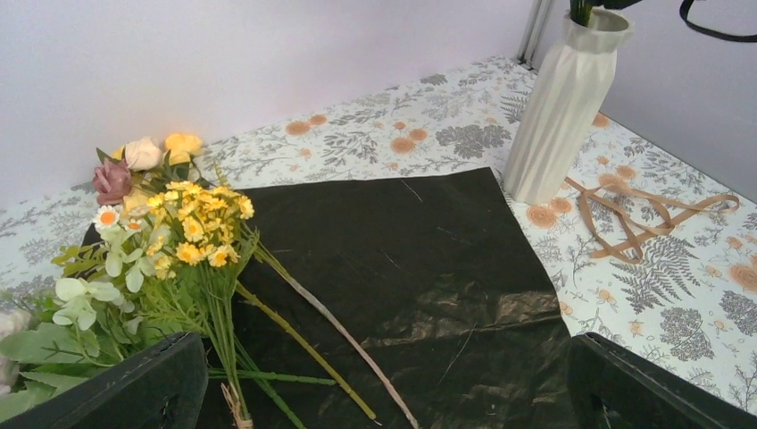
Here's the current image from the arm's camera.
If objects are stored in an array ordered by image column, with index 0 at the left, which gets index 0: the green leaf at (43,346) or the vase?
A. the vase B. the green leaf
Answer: B. the green leaf
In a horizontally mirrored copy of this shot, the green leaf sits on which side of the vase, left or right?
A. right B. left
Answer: A. right
